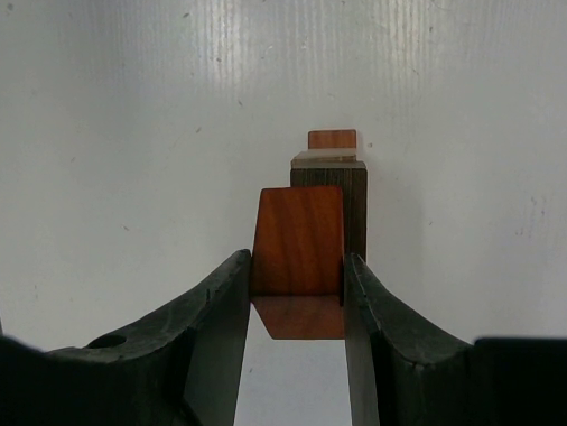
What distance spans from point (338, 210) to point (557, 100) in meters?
0.193

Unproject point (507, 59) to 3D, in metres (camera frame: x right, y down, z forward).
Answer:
(0.135, -0.092, 0.254)

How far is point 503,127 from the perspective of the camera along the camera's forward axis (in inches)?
10.35

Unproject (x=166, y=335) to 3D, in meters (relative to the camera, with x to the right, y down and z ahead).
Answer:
(-0.021, 0.022, 0.080)

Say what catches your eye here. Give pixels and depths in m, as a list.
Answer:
- dark brown block [355, 201]: 0.170 m
- reddish-brown block [298, 241]: 0.144 m

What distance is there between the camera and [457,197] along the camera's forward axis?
0.908 feet

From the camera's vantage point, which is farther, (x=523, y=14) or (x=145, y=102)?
(x=145, y=102)

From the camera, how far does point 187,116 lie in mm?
293

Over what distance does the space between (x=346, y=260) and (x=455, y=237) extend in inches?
6.98

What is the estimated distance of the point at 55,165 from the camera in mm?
316

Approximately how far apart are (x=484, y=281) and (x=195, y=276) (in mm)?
199

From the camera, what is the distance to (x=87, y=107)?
303 mm

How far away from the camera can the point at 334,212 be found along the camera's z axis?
0.149 m

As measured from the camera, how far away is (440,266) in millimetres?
288

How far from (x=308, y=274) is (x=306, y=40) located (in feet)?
0.600

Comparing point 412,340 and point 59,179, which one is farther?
point 59,179

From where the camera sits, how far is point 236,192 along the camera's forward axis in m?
0.299

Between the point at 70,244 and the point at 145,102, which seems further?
the point at 70,244
